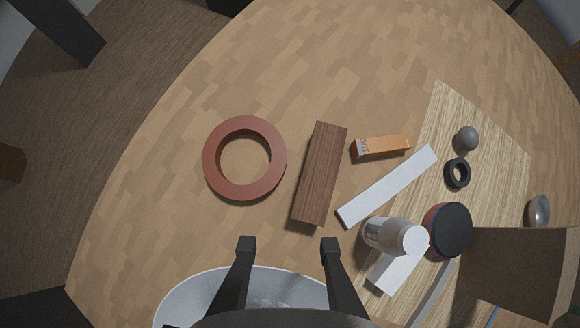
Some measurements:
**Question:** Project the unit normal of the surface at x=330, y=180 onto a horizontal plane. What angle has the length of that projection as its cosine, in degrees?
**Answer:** 90

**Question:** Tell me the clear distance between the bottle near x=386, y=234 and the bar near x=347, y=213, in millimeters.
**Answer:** 5

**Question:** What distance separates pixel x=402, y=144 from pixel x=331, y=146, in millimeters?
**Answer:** 112

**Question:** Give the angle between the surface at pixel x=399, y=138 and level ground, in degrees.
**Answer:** 0

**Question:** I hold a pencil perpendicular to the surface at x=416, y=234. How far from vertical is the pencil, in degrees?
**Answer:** 0

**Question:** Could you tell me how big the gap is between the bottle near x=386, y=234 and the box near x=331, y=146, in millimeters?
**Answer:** 58

